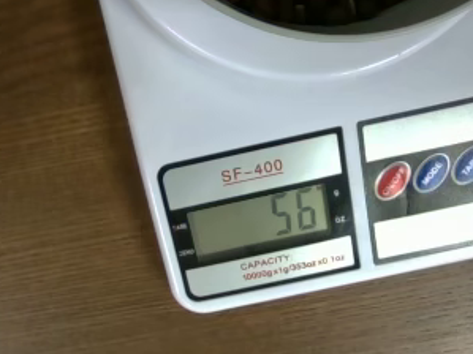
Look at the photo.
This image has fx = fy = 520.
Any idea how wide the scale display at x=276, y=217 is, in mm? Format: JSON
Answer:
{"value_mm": 18}
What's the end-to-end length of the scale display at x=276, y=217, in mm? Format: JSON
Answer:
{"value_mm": 52}
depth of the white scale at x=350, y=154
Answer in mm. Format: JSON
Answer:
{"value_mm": 186}
